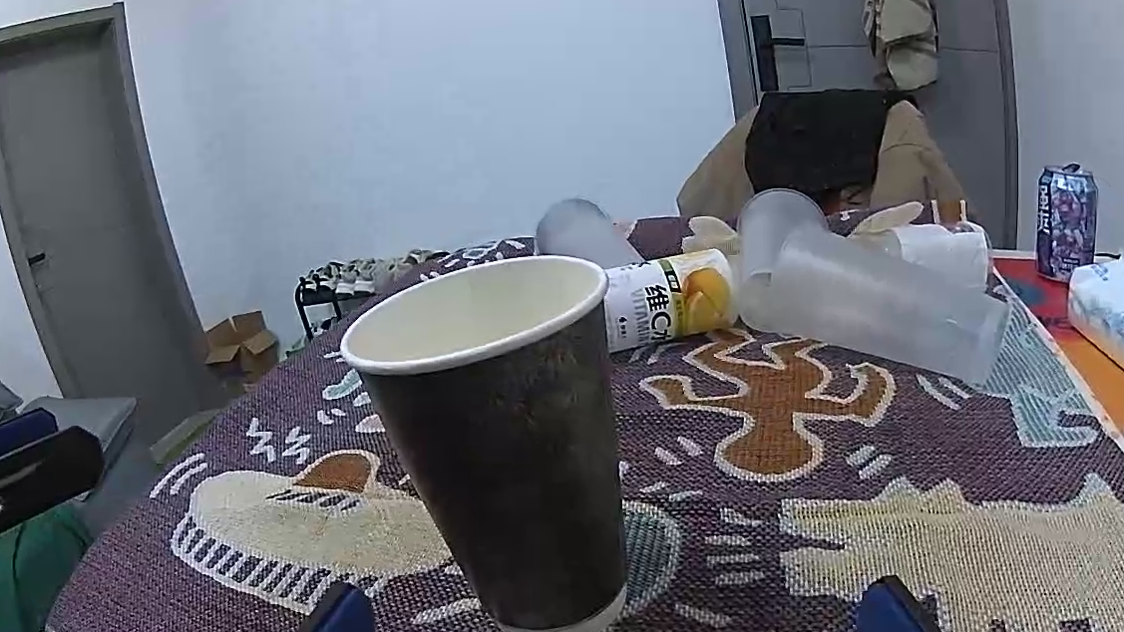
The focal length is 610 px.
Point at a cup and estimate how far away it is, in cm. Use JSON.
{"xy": [483, 369], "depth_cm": 15.8}
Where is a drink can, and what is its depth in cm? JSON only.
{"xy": [1064, 216], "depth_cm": 44.4}
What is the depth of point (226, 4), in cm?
172.2
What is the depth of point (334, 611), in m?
0.094
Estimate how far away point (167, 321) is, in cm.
228.2
